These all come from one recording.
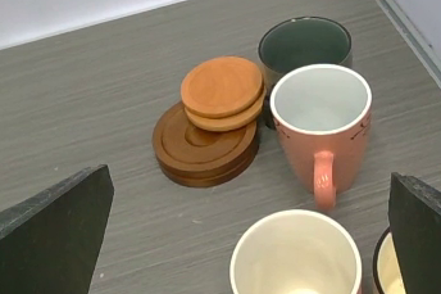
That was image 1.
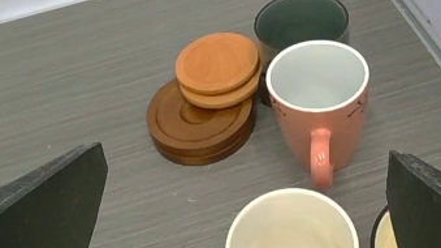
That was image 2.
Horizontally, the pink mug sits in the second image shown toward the right.
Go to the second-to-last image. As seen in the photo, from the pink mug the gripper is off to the left.
